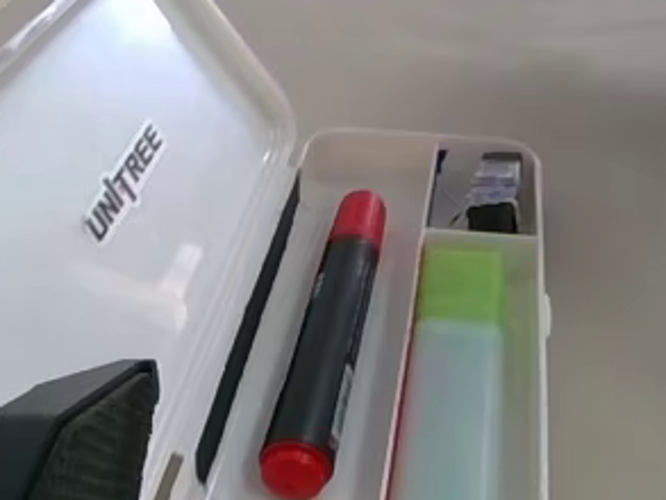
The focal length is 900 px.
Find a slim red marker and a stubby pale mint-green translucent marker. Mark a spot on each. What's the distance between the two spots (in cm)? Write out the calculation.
Slim red marker: at (321, 342), depth ≈ 24.6 cm
Stubby pale mint-green translucent marker: at (451, 410), depth ≈ 23.5 cm
Gap in the image plane ≈ 3.9 cm
Depth gap = 24.6 - 23.5 = 1.1 cm
Distance = √(gap in the image plane² + depth gap²) = √(3.9² + 1.1²) = 4.1 cm
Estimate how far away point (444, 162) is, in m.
0.33
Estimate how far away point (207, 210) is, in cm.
27.2
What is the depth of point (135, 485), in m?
0.10
